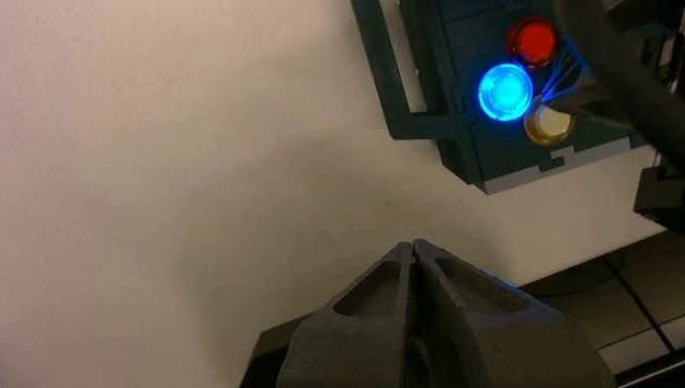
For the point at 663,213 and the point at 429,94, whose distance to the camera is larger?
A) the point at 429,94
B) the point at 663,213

A

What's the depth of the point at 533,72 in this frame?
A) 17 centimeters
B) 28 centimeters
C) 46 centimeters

B

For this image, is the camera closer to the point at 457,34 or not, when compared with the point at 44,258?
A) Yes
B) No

A

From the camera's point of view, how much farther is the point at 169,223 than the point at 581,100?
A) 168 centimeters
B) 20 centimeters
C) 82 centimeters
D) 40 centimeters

B

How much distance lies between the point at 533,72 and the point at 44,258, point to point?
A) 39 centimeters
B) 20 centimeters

A

